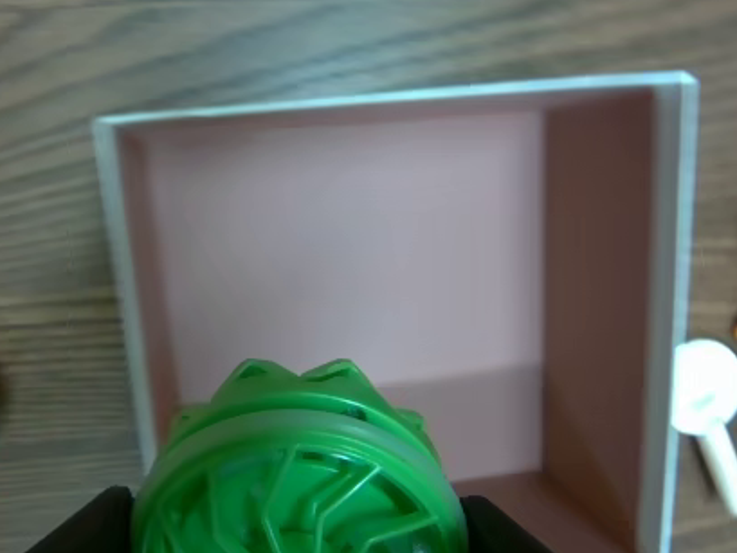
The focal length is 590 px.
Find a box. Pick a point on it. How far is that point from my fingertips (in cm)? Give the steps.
Where the fingertips would meet: at (293, 516), depth: about 9.5 cm
Box: at (431, 235), depth: about 28.3 cm
Ahead = object depth - fingertip depth = 28.3 - 9.5 = 18.8 cm
Right of the fingertips: about 6.5 cm
Down from the fingertips: about -7.0 cm
Total distance = sqrt(ahead^2 + right^2 + down^2) = sqrt(18.8^2 + 6.5^2 + (-7.0)^2) = 21.1 cm
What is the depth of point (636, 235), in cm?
21.4
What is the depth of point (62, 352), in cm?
27.3
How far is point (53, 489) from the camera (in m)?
0.287
